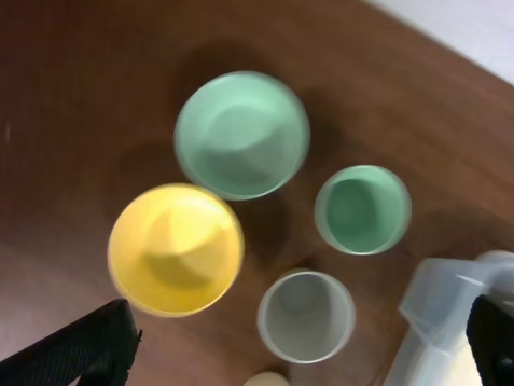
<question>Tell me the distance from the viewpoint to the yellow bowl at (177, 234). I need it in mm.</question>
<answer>362</answer>
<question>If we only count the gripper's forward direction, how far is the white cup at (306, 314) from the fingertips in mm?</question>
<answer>208</answer>
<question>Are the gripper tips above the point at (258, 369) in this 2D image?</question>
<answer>yes</answer>
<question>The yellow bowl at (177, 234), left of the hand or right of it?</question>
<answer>left</answer>
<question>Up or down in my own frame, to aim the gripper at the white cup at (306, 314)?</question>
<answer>down</answer>
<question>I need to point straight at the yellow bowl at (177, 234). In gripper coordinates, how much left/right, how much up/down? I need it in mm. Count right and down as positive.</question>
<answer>[-134, 126]</answer>
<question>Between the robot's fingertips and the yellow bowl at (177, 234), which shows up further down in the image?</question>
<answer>the robot's fingertips</answer>
